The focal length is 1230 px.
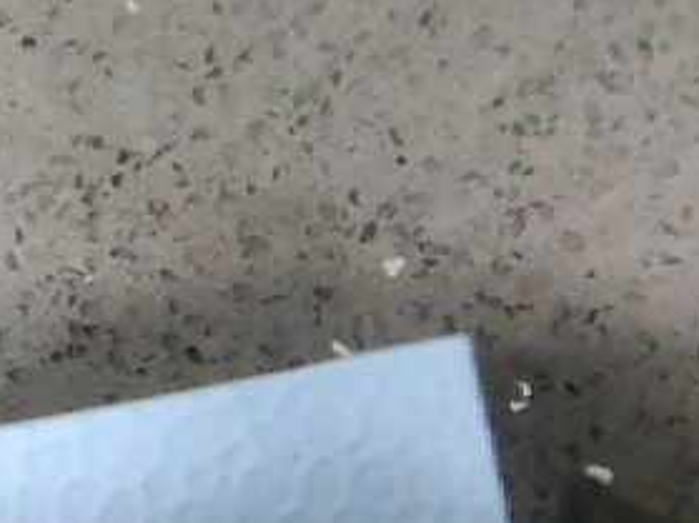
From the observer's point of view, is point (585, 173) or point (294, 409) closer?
point (294, 409)

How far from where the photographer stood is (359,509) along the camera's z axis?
10.1 centimetres

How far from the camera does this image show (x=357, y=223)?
16.6cm

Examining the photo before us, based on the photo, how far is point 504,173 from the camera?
0.169 metres

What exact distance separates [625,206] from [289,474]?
0.084m

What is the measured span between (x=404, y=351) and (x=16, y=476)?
0.034m

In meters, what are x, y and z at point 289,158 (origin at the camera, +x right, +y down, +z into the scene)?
(-0.008, -0.014, 0.166)

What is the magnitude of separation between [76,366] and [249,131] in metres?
0.039

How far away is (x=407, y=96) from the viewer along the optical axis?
169mm

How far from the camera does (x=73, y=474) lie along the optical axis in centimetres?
9.9

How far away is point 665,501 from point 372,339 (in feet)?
0.141

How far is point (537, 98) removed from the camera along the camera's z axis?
0.171 m

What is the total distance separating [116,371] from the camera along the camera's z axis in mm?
160

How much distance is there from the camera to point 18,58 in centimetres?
16.4

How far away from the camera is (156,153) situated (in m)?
0.165

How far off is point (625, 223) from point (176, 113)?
62 mm

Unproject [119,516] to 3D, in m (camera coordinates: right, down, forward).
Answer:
(-0.019, 0.021, 0.099)

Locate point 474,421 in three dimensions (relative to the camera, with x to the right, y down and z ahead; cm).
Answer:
(1.0, 1.3, 10.3)

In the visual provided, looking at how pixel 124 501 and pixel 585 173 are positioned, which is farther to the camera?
pixel 585 173

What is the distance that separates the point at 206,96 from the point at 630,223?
0.059 meters
